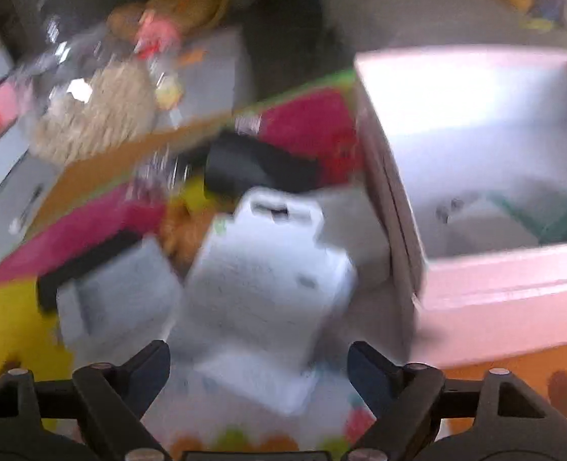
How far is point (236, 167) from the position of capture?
0.749 feet

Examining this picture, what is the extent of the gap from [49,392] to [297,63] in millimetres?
2008

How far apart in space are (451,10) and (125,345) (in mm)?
1179

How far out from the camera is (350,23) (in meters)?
1.295

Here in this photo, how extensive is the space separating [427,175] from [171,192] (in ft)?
0.600

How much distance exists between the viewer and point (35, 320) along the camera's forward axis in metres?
0.211

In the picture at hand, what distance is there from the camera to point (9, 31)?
2.008 m

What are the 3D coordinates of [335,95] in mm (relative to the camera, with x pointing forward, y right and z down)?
(352, 52, -132)

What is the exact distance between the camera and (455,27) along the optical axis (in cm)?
78.0

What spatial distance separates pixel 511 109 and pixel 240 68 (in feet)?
2.803

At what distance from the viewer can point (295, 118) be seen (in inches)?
13.20

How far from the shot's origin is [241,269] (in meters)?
0.157

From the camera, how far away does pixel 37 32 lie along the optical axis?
2424 mm

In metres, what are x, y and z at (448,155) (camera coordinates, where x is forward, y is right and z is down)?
(0.248, 0.118, -0.054)

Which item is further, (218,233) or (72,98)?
(72,98)

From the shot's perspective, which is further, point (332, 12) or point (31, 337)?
point (332, 12)

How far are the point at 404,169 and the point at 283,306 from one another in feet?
0.483

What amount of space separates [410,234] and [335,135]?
0.191m

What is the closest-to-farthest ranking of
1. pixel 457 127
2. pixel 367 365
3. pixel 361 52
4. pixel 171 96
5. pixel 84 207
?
pixel 367 365
pixel 457 127
pixel 84 207
pixel 171 96
pixel 361 52

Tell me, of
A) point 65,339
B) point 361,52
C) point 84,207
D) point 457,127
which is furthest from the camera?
point 361,52

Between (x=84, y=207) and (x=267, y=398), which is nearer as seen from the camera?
(x=267, y=398)

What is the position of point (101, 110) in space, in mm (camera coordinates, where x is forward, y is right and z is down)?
(576, -310, -212)

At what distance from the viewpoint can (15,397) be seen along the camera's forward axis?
0.199 feet
